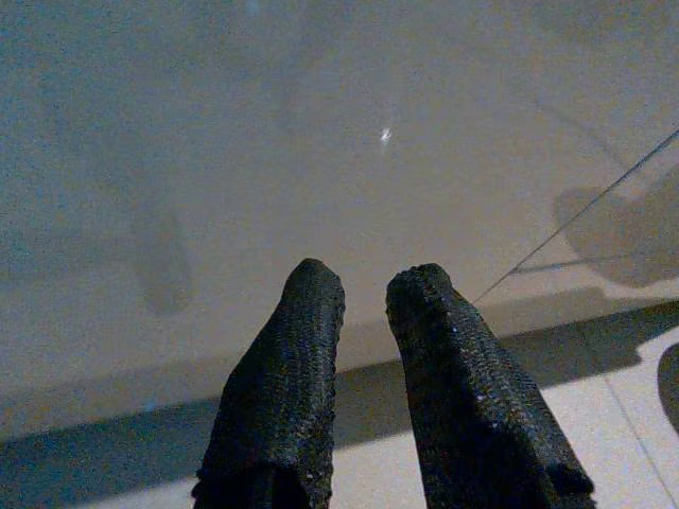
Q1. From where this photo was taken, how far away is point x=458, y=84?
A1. 187 mm

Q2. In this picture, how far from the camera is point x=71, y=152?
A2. 162 mm

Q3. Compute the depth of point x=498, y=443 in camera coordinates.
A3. 57 mm

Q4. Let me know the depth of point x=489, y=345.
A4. 70 mm

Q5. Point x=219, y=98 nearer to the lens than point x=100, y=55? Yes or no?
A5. no

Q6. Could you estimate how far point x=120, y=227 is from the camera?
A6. 208 mm

